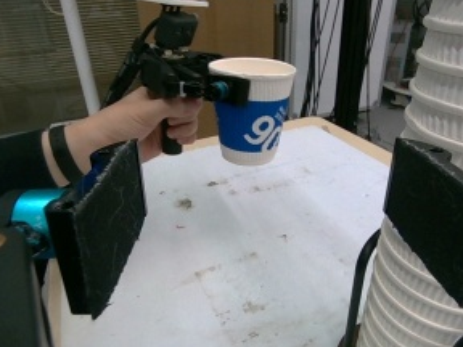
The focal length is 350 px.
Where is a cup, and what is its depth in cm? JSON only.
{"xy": [251, 121], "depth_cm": 32.0}
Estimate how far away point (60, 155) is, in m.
0.344
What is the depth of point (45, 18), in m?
2.190
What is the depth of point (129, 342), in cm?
31.5
